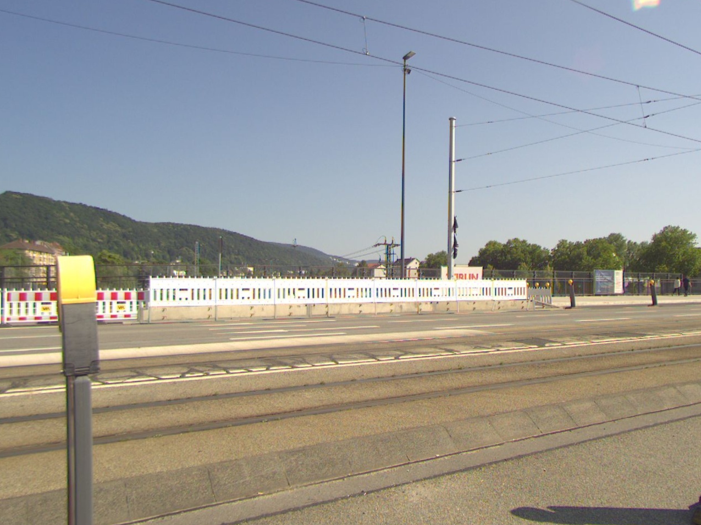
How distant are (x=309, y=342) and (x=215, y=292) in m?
10.1

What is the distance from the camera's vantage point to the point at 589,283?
40.9m

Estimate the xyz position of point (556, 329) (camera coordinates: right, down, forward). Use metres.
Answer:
(4.74, 1.48, 12.28)

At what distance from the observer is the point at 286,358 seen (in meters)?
7.96

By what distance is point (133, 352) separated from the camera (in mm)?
8408

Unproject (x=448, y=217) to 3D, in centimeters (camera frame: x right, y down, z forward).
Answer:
(524, -230, 2874)

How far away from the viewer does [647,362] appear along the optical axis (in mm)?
7665

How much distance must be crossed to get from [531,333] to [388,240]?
43582 millimetres

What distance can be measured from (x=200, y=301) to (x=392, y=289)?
8.06 m

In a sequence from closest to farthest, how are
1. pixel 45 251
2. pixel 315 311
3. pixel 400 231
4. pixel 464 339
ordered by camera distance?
pixel 45 251
pixel 464 339
pixel 315 311
pixel 400 231

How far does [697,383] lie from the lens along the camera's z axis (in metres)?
6.48

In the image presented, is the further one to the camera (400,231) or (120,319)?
(400,231)

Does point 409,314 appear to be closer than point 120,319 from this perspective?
No

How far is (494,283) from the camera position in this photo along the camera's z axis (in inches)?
1004

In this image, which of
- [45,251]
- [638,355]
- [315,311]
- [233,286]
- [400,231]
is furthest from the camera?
[400,231]

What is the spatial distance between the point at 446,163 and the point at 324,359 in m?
22.8

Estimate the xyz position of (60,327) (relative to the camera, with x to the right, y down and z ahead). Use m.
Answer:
(-7.84, 1.69, 14.89)

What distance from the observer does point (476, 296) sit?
978 inches

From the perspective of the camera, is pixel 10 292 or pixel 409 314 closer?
pixel 10 292

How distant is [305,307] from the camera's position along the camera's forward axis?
20.5 meters

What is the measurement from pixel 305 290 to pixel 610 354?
13631mm

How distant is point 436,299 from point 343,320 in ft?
26.6

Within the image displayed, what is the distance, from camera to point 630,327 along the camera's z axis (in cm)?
1256
